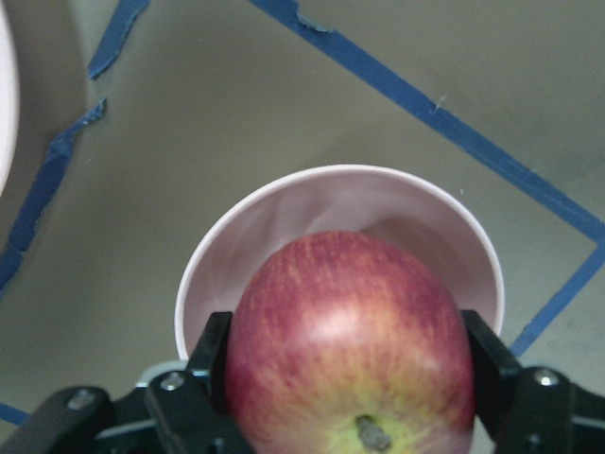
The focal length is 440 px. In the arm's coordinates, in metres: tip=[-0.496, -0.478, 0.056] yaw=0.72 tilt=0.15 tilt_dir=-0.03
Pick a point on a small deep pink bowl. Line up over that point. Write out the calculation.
Small deep pink bowl: pixel (388, 203)
Spot straight below the gripper: (342, 332)
Offset right in the image ~ 0.028 m
Offset up in the image ~ 0.034 m
Image right, in the arm's axes = (cos(yaw), sin(yaw)) = (cos(0.72), sin(0.72)) = (0.752, 0.659)
Image up, in the arm's axes = (-sin(yaw), cos(yaw)) = (-0.659, 0.752)
Move = offset right * image right + offset up * image up = 0.028 * (0.752, 0.659) + 0.034 * (-0.659, 0.752) = (-0.001, 0.044) m
New position = tip + move = (-0.496, -0.478) + (-0.001, 0.044) = (-0.497, -0.434) m
Distance to move = sqrt((-0.001)**2 + 0.044**2) = 0.044 m
Lined up before moving (within 0.02 m)? 0.044 >= 0.02, so no
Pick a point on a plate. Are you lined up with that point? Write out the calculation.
Plate: pixel (9, 78)
Spot straight below the gripper: (342, 332)
Offset right in the image ~ -0.109 m
Offset up in the image ~ 0.090 m
Image right, in the arm's axes = (cos(yaw), sin(yaw)) = (cos(0.72), sin(0.72)) = (0.752, 0.659)
Image up, in the arm's axes = (-sin(yaw), cos(yaw)) = (-0.659, 0.752)
Move = offset right * image right + offset up * image up = -0.109 * (0.752, 0.659) + 0.090 * (-0.659, 0.752) = (-0.141, -0.004) m
New position = tip + move = (-0.496, -0.478) + (-0.141, -0.004) = (-0.637, -0.482) m
Distance to move = sqrt((-0.141)**2 + (-0.004)**2) = 0.141 m
Lined up (within 0.02 m)? 0.141 >= 0.02, so no
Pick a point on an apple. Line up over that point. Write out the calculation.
Apple: pixel (350, 361)
Spot straight below the gripper: (342, 332)
Offset right in the image ~ -0.005 m
Offset up in the image ~ 0.022 m, after correcting for the viewing angle (in raw pixels, the point is below the landing spot)
Image right, in the arm's axes = (cos(yaw), sin(yaw)) = (cos(0.72), sin(0.72)) = (0.752, 0.659)
Image up, in the arm's axes = (-sin(yaw), cos(yaw)) = (-0.659, 0.752)
Move = offset right * image right + offset up * image up = -0.005 * (0.752, 0.659) + 0.022 * (-0.659, 0.752) = (-0.018, 0.013) m
New position = tip + move = (-0.496, -0.478) + (-0.018, 0.013) = (-0.514, -0.465) m
Distance to move = sqrt((-0.018)**2 + 0.013**2) = 0.022 m
Lined up before moving (within 0.02 m)? 0.022 >= 0.02, so no
